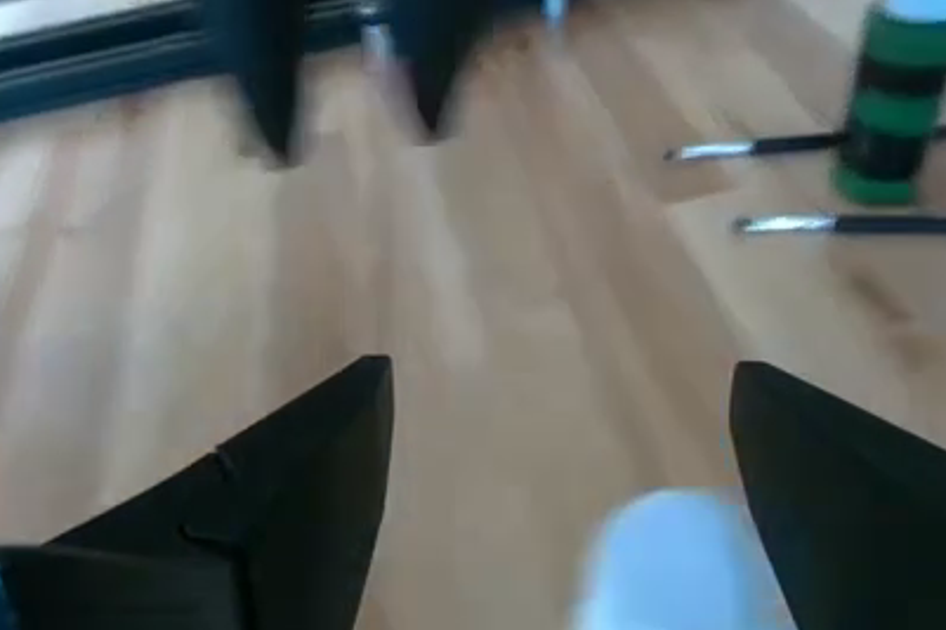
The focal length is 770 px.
From the tips of the fingers, how far forward along the approach axis is the green bottle @ 907,69? Report lengths in inches. No need to be exact. Don't use digits.
Seven inches
Which horizontal and vertical shift centers the end effector on the tiny white-capped bottle @ 671,588? Report lengths in inches. No need to be exact. Don't use digits.
Right one inch, down one inch
With respect to the gripper, is the green bottle @ 907,69 located on the left or on the right?
Right
In camera terms, does the TCP go up or down to point at the green bottle @ 907,69?
Up
